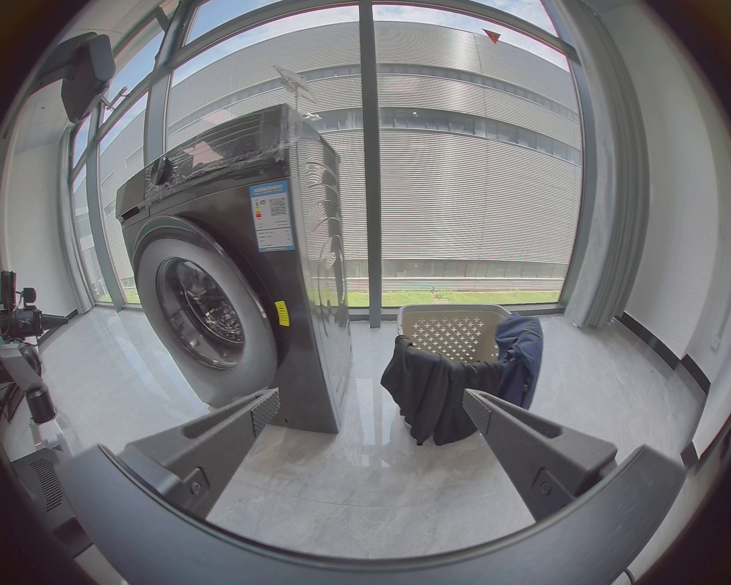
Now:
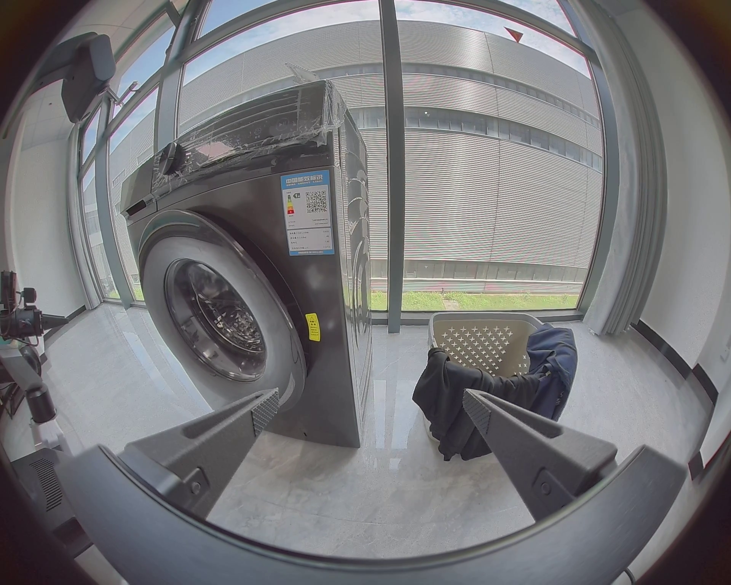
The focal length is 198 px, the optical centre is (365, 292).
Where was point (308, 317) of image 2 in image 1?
[278, 304]
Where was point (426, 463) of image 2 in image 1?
[401, 448]
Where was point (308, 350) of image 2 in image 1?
[279, 335]
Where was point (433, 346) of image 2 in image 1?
[399, 334]
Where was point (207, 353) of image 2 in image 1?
[193, 342]
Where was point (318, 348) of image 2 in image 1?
[288, 333]
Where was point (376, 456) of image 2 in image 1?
[353, 442]
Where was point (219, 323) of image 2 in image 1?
[207, 319]
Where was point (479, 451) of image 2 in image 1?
[452, 437]
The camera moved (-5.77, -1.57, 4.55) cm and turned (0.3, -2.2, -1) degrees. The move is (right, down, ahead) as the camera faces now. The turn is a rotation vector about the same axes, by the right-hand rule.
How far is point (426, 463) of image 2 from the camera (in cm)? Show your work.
Match in image 1: (401, 448)
Lens distortion: too large to triangulate
Depth ≈ 46.5 cm
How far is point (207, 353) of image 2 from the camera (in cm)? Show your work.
Match in image 1: (193, 342)
Lens distortion: too large to triangulate
Depth ≈ 42.2 cm
